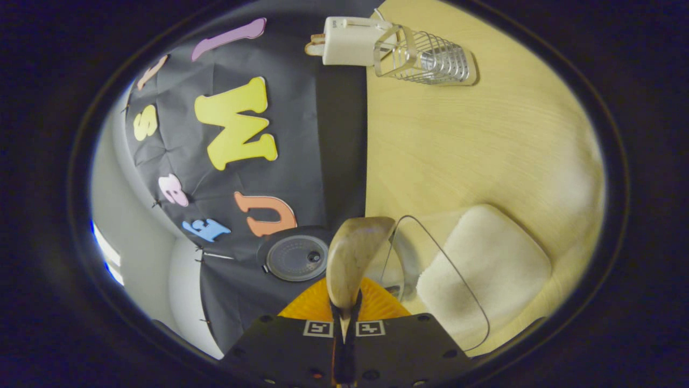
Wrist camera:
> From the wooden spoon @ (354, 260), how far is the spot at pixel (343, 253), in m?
0.008 meters
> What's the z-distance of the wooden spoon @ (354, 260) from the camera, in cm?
9.6 centimeters
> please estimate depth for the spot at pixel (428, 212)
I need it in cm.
35.8 centimeters
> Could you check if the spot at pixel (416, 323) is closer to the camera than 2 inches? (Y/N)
N
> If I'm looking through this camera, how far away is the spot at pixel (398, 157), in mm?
438 millimeters
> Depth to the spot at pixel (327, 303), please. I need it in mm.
97 millimeters
